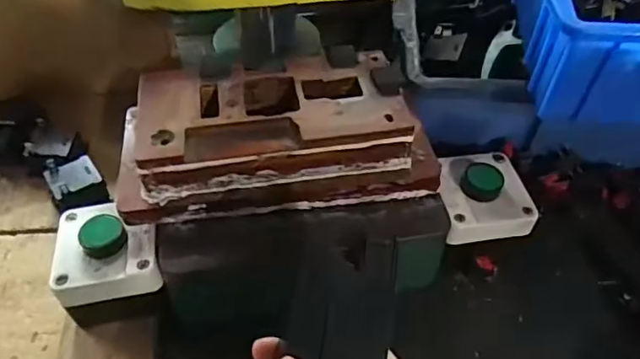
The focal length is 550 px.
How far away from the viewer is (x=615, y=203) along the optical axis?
0.451 metres

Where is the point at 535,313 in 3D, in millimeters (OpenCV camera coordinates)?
(156, 97, 398)

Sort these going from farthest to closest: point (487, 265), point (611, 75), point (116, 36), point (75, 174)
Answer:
point (116, 36) → point (75, 174) → point (487, 265) → point (611, 75)

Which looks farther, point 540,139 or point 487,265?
point 540,139

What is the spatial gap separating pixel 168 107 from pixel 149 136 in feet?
0.100

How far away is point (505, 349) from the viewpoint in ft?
1.249

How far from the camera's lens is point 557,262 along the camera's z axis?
0.427 m

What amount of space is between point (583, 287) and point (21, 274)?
42.1 centimetres

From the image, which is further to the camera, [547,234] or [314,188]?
[547,234]

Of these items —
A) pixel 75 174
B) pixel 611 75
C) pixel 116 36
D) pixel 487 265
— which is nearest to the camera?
pixel 611 75

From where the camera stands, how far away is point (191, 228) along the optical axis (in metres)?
0.368

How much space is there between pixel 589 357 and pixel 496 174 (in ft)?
0.452

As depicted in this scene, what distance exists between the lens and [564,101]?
0.371 metres

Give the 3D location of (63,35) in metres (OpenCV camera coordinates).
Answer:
(-0.232, -0.130, 0.496)

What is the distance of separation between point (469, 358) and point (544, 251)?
114 millimetres

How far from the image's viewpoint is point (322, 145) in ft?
1.162

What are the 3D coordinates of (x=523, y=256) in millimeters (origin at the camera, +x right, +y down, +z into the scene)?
(158, 60, 427)

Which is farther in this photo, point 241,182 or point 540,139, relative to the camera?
point 540,139

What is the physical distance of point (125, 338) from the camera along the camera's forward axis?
1.241 feet

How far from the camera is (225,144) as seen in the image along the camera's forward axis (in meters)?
0.349

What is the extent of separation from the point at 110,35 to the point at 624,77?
42.4 centimetres

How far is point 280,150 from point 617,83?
22.3cm

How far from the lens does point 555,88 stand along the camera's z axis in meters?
0.364
